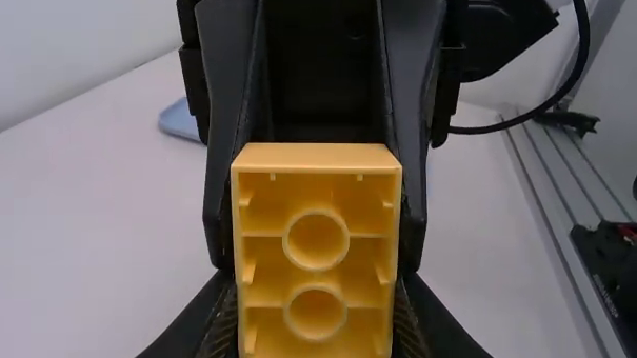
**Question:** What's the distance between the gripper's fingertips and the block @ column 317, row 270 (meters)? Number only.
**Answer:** 0.018

